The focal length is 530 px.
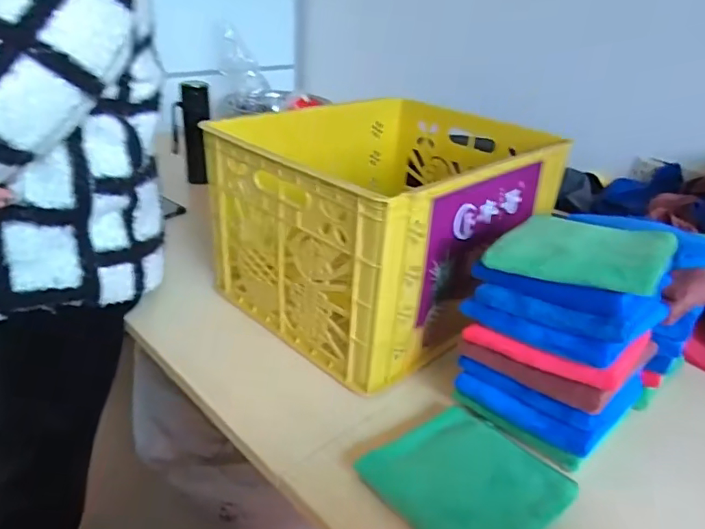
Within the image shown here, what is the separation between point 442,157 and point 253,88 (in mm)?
1046

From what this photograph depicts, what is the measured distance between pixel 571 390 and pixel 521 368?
62mm

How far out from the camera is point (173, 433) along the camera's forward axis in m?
1.452

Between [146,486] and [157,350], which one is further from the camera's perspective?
[146,486]

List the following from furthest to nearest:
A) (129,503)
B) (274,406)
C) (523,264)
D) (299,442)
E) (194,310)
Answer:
(129,503), (194,310), (274,406), (299,442), (523,264)

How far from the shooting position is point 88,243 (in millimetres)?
761

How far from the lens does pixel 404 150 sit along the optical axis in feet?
3.860

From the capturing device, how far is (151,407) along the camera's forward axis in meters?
1.463

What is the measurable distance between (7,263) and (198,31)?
1360 mm

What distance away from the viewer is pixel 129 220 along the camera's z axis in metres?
0.814

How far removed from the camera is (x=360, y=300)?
2.199 feet

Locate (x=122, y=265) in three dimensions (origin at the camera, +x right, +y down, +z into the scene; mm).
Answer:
(-344, 1, 797)

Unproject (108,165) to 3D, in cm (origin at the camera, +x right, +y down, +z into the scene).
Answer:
(-34.2, -13.9, 74.7)

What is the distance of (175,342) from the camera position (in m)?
0.814

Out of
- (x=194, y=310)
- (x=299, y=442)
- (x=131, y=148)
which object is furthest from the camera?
(x=194, y=310)

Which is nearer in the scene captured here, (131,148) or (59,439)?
(131,148)

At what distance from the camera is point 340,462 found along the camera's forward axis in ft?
1.977

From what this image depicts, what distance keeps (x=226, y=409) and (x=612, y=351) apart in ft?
1.514

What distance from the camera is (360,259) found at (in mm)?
643

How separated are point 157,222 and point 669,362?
0.792 meters

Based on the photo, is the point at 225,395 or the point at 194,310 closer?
the point at 225,395

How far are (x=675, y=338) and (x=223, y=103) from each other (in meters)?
1.556

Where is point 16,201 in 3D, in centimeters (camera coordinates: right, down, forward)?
(-45.1, -8.4, 71.6)
